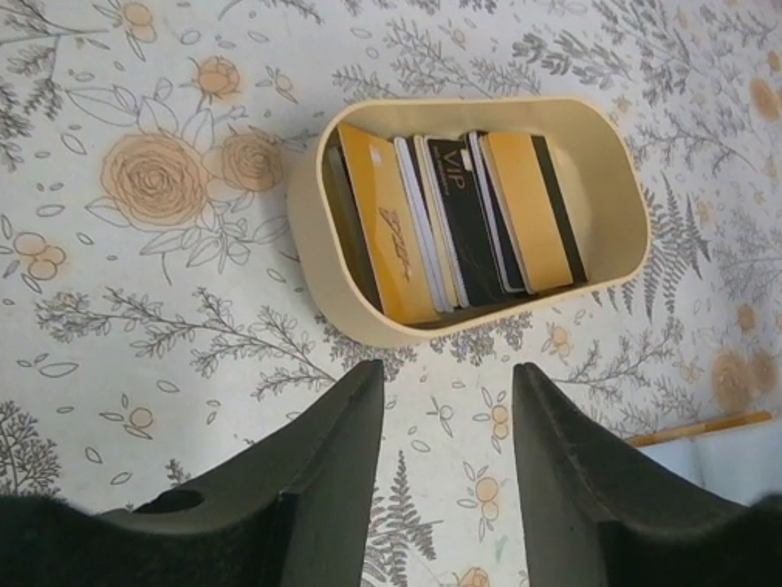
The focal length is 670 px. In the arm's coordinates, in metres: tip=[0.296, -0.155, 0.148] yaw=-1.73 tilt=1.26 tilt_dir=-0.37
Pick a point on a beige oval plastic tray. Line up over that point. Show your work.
Beige oval plastic tray: at (593, 163)
Going straight down, the gripper lands at: (252, 434)
Error right in the picture ≈ 0.173 m
Error up in the picture ≈ 0.163 m
Picture right, in the arm's axes = (cos(yaw), sin(yaw)) = (cos(-1.73), sin(-1.73)) = (-0.159, -0.987)
Picture up, in the arm's axes = (-sin(yaw), cos(yaw)) = (0.987, -0.159)
Move = error right × picture right + error up × picture up = 0.173 × (-0.159, -0.987) + 0.163 × (0.987, -0.159) = (0.133, -0.197) m
New position = tip + move = (0.296, -0.155) + (0.133, -0.197) = (0.429, -0.352) m
Distance to move = √(0.133² + (-0.197)²) = 0.238 m
Already lined up (within 0.02 m)? 0.238 ≥ 0.02, so no
